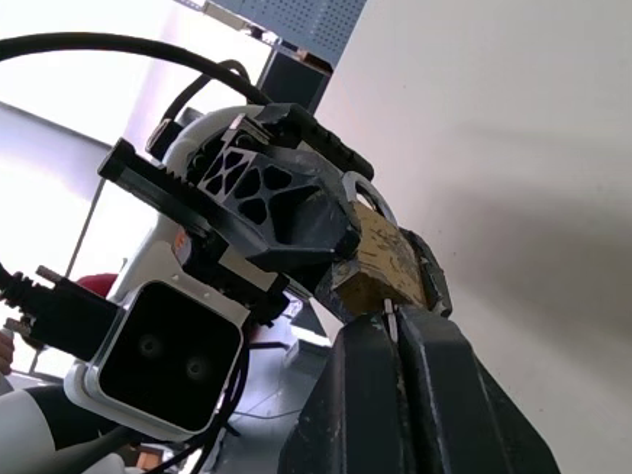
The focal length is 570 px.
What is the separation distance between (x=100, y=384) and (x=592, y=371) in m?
0.178

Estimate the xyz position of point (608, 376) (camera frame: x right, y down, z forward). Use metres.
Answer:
(0.110, 0.052, 0.209)

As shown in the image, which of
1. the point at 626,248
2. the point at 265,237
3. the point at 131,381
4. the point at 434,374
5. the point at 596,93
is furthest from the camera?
the point at 596,93

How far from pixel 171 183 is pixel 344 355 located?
10.7cm

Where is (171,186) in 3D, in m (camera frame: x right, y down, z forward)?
(-0.041, -0.014, 0.166)

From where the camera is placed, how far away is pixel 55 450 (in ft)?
1.053

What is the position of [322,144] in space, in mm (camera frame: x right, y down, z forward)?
(3, -32, 201)

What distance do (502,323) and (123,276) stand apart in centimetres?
17.4

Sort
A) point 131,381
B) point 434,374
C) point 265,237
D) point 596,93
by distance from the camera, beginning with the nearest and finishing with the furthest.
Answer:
point 434,374, point 265,237, point 131,381, point 596,93

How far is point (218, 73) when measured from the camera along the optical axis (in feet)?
0.742

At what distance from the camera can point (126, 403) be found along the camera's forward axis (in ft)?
0.571

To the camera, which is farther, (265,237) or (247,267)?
(247,267)

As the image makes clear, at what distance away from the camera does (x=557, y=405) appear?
8.83 inches

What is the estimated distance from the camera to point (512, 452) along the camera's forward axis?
63mm

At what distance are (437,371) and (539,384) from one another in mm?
189

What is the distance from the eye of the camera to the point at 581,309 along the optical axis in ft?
0.761

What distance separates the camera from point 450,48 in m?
0.431

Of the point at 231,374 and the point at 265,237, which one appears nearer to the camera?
the point at 265,237

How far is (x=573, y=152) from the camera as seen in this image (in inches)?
10.75

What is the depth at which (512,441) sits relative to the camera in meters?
0.064

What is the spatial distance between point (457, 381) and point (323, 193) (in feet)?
0.196

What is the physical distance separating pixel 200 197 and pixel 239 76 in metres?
0.095

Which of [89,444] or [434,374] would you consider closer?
[434,374]
